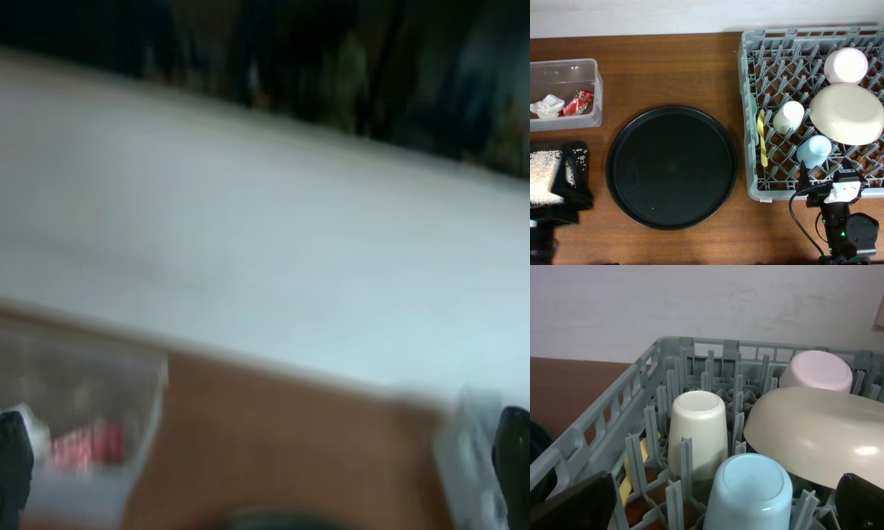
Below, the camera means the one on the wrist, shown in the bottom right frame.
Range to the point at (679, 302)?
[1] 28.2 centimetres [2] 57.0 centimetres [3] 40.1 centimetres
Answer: [2]
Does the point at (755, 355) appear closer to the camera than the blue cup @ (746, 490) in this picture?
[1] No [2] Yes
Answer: [1]
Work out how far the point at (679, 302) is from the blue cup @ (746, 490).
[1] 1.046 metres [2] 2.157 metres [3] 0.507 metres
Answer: [3]
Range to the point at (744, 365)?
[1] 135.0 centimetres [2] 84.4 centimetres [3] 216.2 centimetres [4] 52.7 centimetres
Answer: [4]
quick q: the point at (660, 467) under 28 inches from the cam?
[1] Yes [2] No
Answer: [1]
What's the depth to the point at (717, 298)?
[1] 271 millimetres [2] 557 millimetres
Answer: [2]
